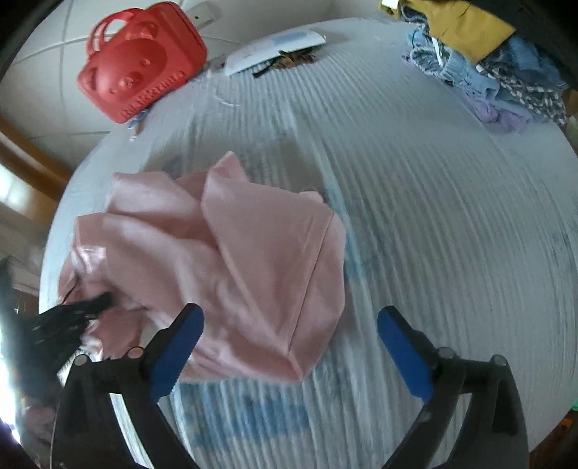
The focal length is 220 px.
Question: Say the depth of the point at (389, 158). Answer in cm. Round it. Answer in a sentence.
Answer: The point at (389, 158) lies at roughly 19 centimeters from the camera.

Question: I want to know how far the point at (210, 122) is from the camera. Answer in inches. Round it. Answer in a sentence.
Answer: The point at (210, 122) is at a depth of 11 inches.

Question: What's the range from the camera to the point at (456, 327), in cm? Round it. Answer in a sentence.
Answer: The depth of the point at (456, 327) is 13 centimeters.

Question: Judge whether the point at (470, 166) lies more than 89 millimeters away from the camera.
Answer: yes

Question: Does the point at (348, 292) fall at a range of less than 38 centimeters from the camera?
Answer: yes

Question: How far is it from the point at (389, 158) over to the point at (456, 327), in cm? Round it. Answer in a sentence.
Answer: Between the point at (389, 158) and the point at (456, 327), the distance is 16 centimeters.

